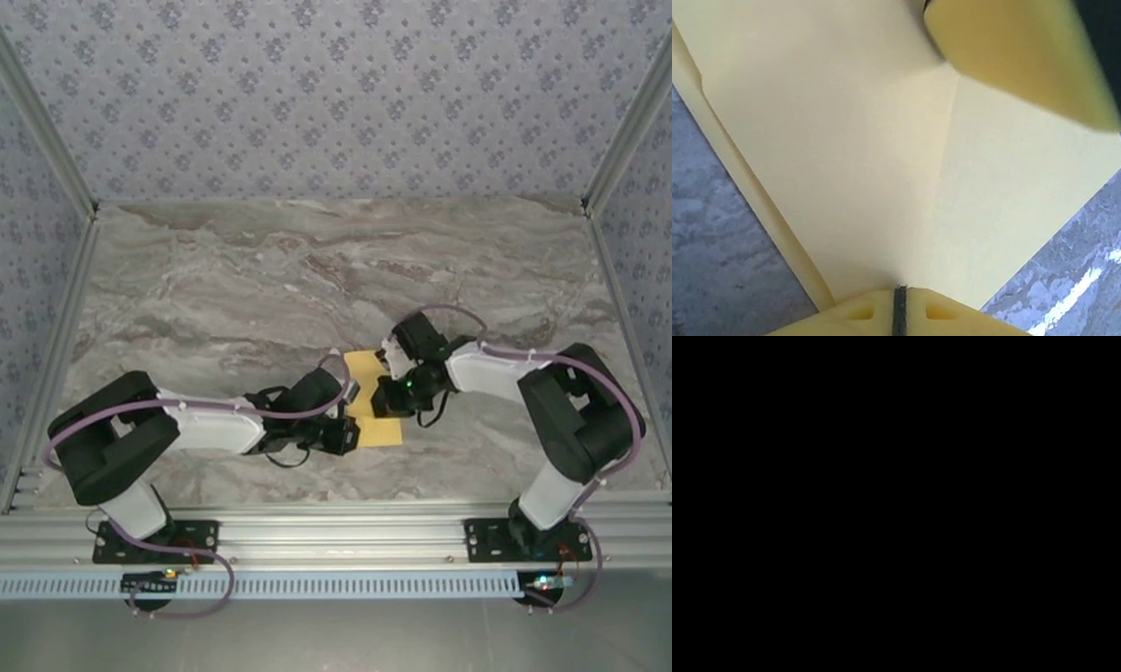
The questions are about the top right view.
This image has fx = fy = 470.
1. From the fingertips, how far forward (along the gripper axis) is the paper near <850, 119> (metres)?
0.014
